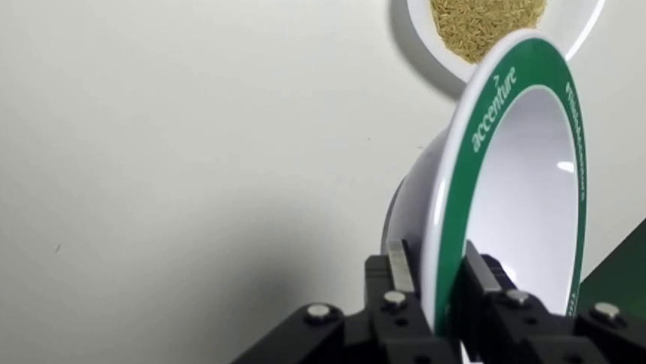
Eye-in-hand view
Is it the case that the white bowl at (532, 157) lies farther from the camera than the spot at pixel (84, 97)? No
Please report the distance between the lens and the spot at pixel (355, 118). 54.7 centimetres
Compute the depth of the spot at pixel (32, 88) in camera coordinates. 47.3 centimetres
What's the depth of the spot at pixel (136, 260) in this frame? 52.9 centimetres
Depth estimate for the spot at pixel (362, 91), please. 54.2 centimetres
